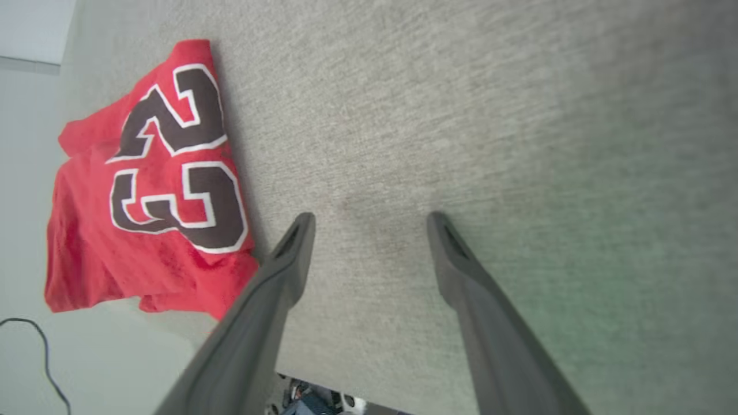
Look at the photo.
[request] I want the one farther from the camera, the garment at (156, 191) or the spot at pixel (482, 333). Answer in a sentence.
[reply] Ranking the garment at (156, 191) and the spot at pixel (482, 333) by depth, the farther comes out as the garment at (156, 191).
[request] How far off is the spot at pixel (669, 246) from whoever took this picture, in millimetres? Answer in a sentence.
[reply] Looking through the camera, the spot at pixel (669, 246) is about 68 millimetres away.
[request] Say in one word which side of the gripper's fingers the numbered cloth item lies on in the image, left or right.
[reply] Left
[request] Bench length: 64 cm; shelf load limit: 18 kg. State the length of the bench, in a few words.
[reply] 64 cm
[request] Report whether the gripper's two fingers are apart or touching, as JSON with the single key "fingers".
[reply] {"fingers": "apart"}
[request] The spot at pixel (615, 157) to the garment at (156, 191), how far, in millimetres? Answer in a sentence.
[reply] The estimated distance from the garment at (156, 191) to the spot at pixel (615, 157) is 172 millimetres.
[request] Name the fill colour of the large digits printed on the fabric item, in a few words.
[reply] Black or dark grey
